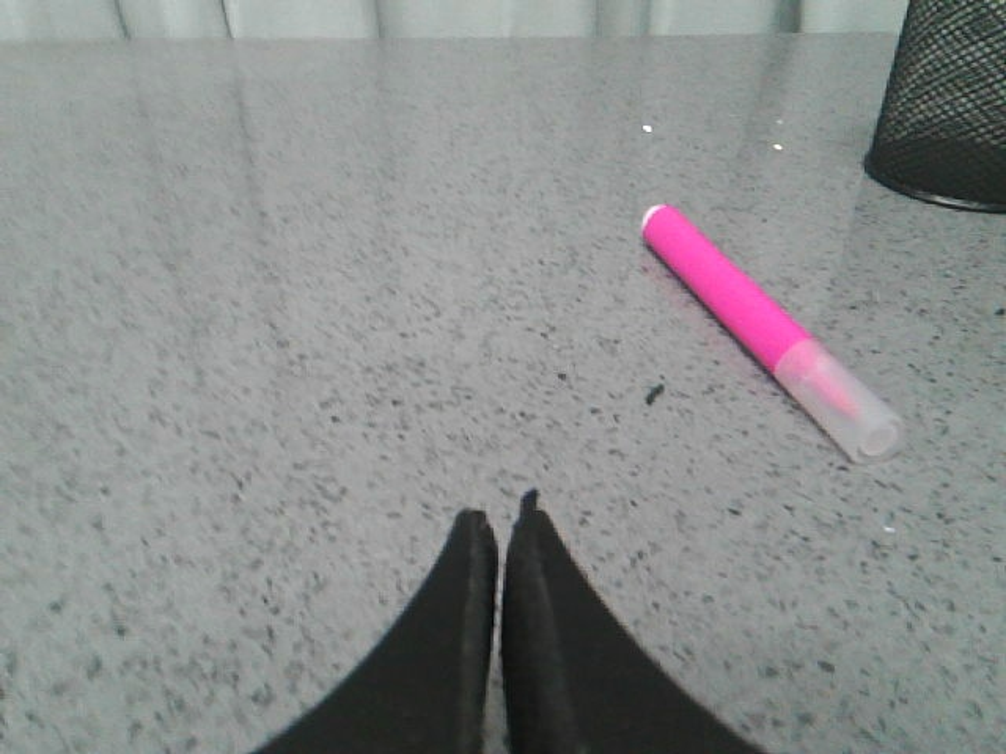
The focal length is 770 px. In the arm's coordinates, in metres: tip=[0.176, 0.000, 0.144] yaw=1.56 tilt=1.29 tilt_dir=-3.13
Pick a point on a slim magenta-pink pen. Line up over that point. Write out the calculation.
Slim magenta-pink pen: at (860, 423)
Spot straight below the gripper: (514, 720)
Error right in the picture ≈ 0.087 m
Error up in the picture ≈ 0.070 m
Picture right, in the arm's axes = (cos(yaw), sin(yaw)) = (cos(1.56), sin(1.56)) = (0.011, 1.000)
Picture up, in the arm's axes = (-sin(yaw), cos(yaw)) = (-1.000, 0.011)
Move = error right · picture right + error up · picture up = 0.087 · (0.011, 1.000) + 0.070 · (-1.000, 0.011) = (-0.069, 0.088) m
Goal = tip + move = (0.176, 0.000) + (-0.069, 0.088) = (0.107, 0.088) m
Length of the move = √((-0.069)² + 0.088²) = 0.112 m
Lined up before moving (within 0.02 m)? 0.112 ≥ 0.02, so no
